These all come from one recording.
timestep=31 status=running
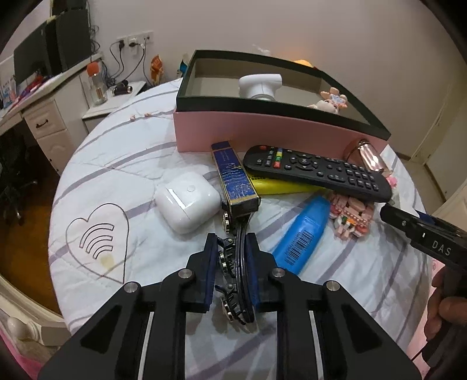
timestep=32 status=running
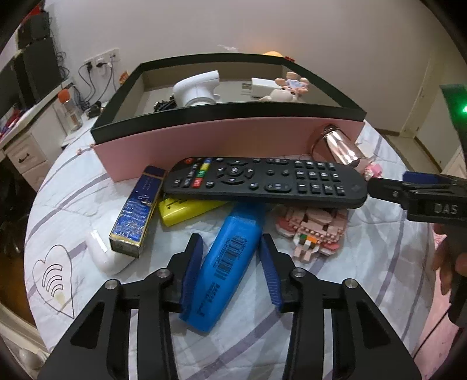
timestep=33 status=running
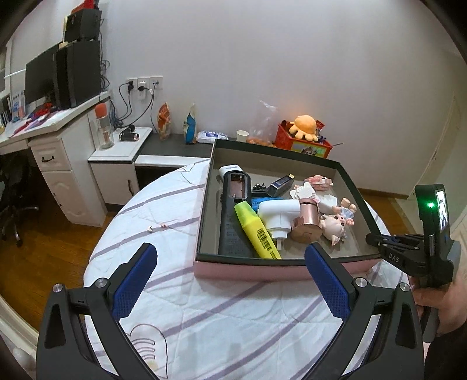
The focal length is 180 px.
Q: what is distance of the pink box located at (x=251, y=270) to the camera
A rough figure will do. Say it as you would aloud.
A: Seven inches.
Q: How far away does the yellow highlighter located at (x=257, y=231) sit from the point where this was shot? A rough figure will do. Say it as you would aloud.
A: Eight inches.
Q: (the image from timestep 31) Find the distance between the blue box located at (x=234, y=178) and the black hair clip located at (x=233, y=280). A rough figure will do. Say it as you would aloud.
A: Three inches.
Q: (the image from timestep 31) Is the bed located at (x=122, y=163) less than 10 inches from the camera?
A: Yes.
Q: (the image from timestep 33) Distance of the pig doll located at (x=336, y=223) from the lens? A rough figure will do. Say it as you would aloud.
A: Nine inches.
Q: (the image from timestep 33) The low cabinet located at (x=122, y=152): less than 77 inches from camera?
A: Yes.
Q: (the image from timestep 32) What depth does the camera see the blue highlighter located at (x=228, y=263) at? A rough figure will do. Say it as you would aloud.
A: Four inches.
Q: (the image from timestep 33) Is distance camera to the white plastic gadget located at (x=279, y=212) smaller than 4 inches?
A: No.
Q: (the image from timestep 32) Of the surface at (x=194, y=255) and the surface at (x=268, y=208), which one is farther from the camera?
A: The surface at (x=268, y=208).
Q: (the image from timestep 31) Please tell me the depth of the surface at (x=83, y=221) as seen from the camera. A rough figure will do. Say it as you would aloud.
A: Four inches.
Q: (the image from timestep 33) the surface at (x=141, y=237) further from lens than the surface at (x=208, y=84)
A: No.
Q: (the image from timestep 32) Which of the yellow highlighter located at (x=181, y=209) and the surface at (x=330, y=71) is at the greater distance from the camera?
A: The surface at (x=330, y=71).
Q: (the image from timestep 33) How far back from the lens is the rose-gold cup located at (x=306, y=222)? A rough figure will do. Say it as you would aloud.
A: Nine inches.
